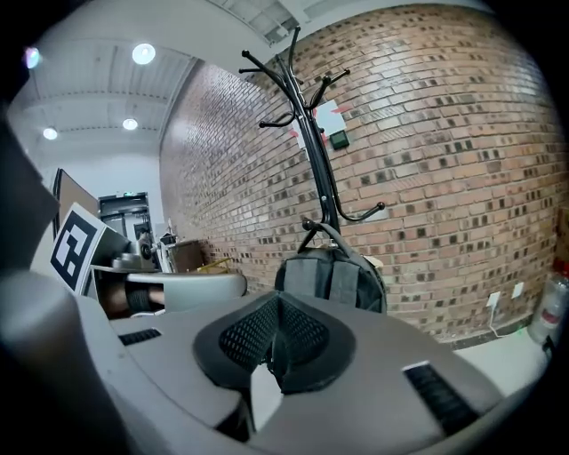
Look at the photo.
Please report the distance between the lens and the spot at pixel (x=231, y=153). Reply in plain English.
Close to 1.118 m.
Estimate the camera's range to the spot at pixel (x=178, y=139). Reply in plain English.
2.098 m, roughly.
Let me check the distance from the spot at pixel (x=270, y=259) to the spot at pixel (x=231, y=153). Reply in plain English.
roughly 1.028 m
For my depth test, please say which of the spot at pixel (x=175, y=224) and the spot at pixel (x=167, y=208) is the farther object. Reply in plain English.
The spot at pixel (x=167, y=208) is further.
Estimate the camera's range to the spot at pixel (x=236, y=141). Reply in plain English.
The camera is 1.055 m from the spot at pixel (x=236, y=141).
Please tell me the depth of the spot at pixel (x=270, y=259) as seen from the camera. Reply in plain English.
About 1.050 m.
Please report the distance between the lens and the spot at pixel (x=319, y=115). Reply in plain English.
Estimated at 0.630 m.
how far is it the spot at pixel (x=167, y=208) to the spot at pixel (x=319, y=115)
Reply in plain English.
About 4.627 m, straight-line.
